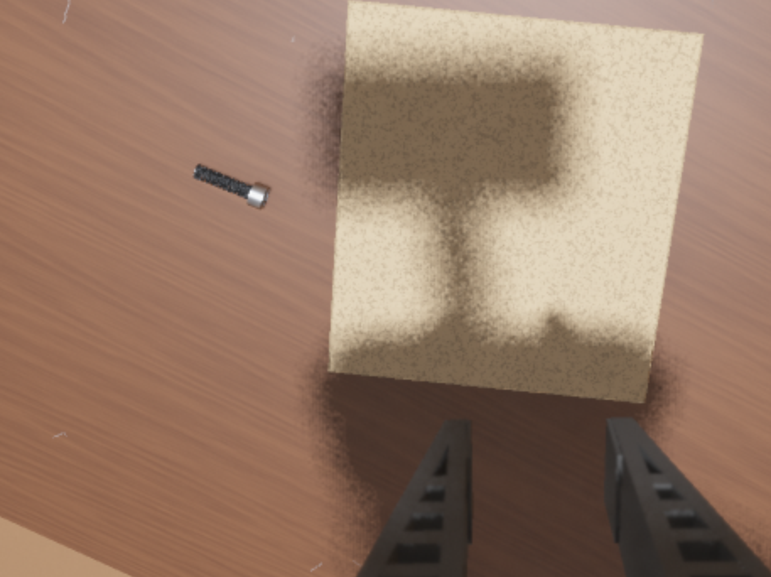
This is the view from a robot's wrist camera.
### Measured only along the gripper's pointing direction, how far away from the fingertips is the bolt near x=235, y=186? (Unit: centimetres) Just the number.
18.3

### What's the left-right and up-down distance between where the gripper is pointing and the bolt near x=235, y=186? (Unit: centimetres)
left 10.1 and up 1.2

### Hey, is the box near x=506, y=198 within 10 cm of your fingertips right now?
No

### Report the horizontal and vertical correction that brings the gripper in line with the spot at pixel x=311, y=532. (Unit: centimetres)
left 8.0 and down 13.6

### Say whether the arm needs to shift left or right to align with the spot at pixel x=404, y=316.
left

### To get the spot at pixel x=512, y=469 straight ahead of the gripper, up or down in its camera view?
down

